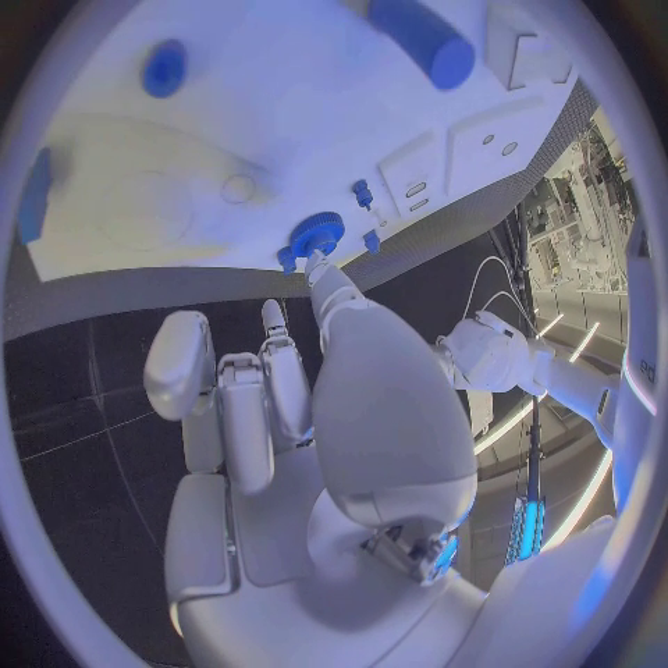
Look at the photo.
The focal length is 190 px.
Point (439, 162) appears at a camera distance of 5.1 inches.
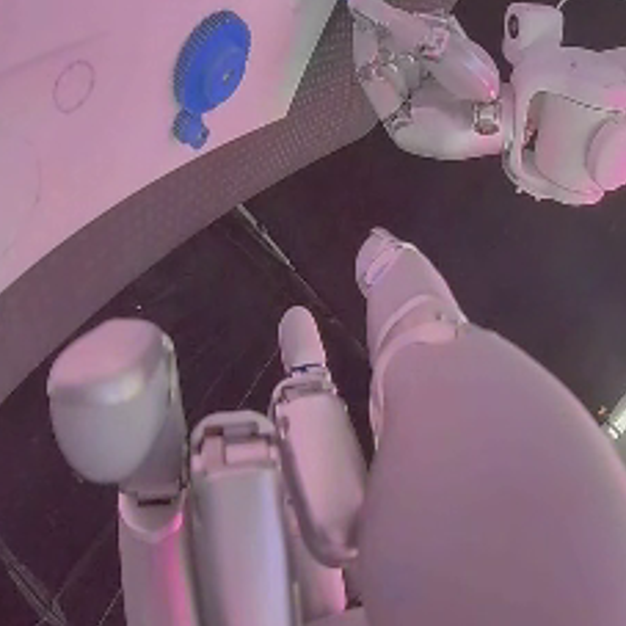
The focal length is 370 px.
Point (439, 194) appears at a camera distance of 38.2 inches.
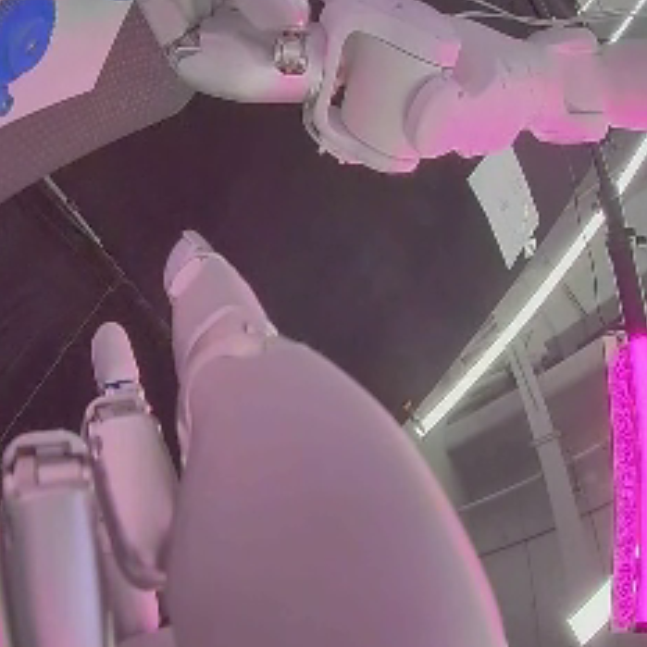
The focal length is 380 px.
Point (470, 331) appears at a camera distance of 50.9 inches.
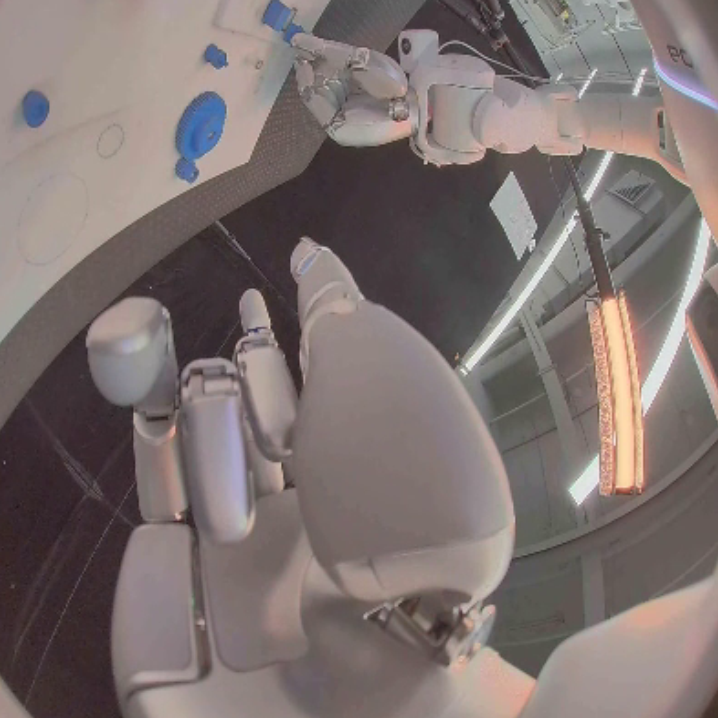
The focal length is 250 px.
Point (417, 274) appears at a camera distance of 42.6 inches.
